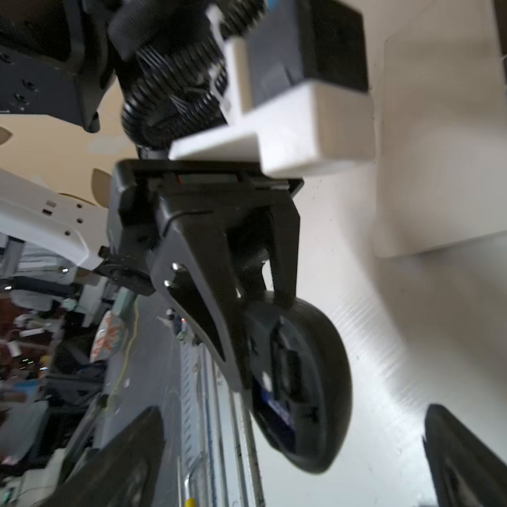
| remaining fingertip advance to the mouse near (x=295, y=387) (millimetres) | 12 |
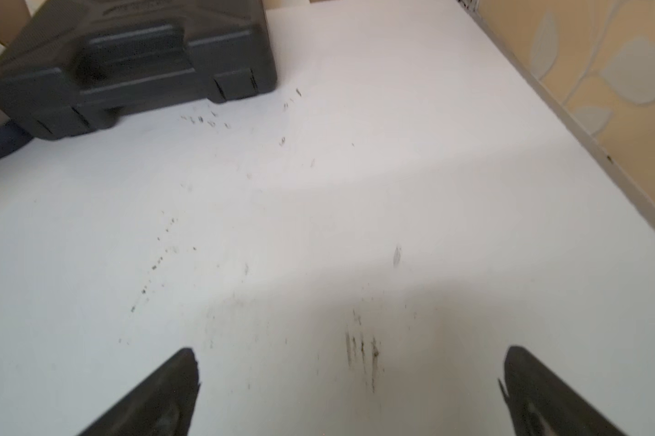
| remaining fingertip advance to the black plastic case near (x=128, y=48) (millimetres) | 261 |
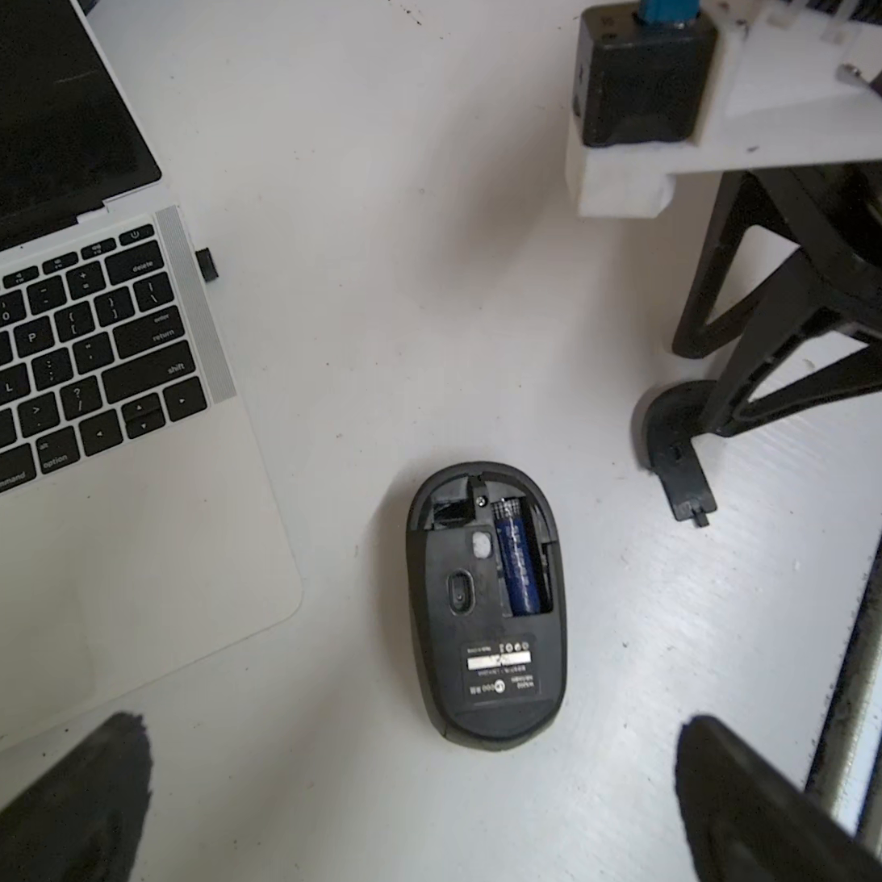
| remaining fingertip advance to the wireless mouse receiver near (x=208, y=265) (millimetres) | 209 |
